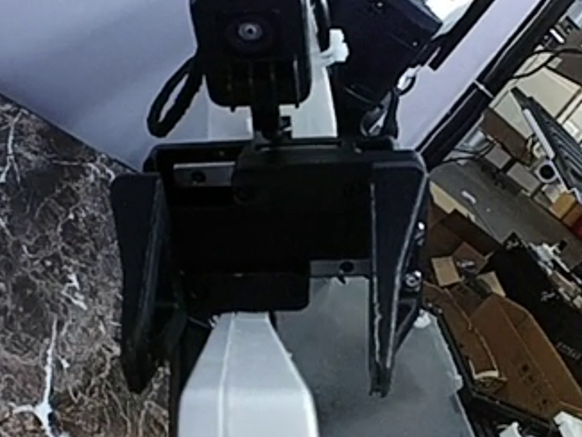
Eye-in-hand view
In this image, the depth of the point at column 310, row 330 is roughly 30.7 inches.
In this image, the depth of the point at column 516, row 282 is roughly 142.3 inches.
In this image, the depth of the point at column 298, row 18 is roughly 7.1 inches.
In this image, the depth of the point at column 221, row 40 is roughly 7.4 inches.
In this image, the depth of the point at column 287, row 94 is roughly 8.0 inches.
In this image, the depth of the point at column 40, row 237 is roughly 22.3 inches.
